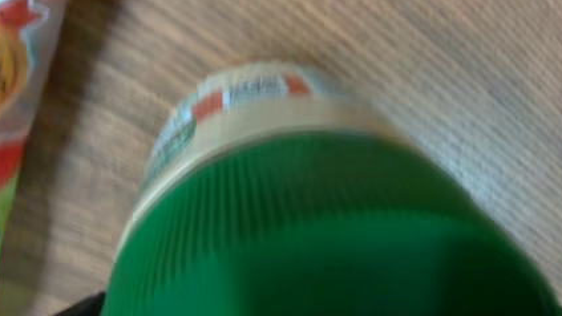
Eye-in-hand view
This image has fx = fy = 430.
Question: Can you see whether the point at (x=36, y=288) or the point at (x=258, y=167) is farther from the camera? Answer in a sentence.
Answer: The point at (x=36, y=288) is the farther one.

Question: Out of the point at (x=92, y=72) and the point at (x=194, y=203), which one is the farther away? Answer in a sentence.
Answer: I'd go with the point at (x=92, y=72).

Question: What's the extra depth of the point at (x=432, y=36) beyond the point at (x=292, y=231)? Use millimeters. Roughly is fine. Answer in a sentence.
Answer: That's about 72 millimeters.

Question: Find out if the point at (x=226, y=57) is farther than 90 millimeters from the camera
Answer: Yes.

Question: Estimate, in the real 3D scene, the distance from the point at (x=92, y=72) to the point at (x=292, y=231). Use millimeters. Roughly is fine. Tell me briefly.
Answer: Around 87 millimeters, point to point.

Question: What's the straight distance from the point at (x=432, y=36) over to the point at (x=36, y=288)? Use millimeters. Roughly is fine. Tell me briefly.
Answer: Best guess: 145 millimeters.

